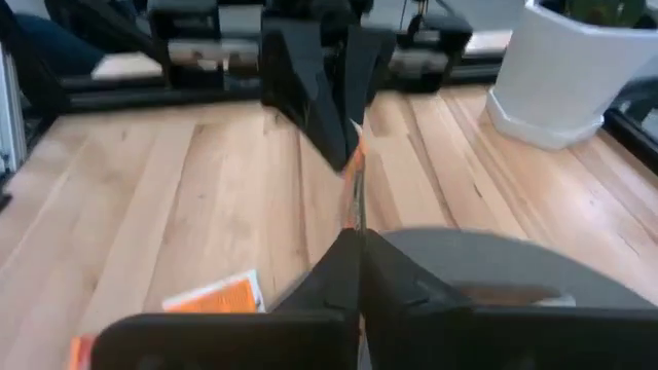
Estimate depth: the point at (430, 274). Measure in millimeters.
73mm.
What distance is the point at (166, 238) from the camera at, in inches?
12.4in.
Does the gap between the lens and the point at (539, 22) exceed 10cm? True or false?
True.
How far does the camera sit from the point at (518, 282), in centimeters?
27.6cm.
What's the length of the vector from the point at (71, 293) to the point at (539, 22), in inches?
19.7in.
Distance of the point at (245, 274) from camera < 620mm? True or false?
True.
